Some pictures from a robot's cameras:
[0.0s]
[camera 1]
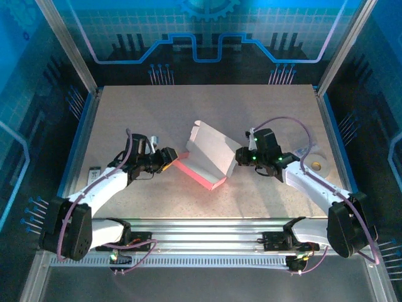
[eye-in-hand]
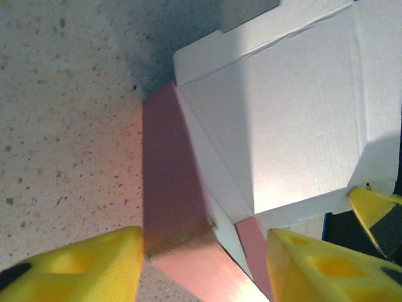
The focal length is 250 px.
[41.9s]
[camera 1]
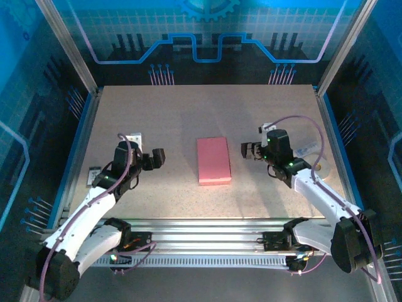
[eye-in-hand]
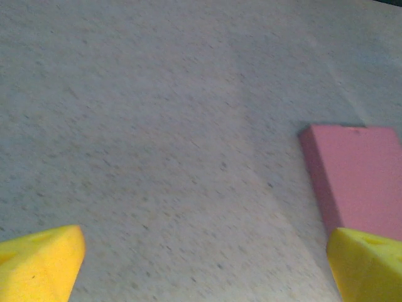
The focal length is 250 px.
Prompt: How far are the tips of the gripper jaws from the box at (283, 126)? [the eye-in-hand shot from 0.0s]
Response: That's about 13.9 cm.

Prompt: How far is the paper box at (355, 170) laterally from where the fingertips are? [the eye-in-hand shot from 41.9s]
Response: Roughly 17.6 cm to the right.

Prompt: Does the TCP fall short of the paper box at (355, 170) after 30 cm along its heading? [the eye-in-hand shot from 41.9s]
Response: no

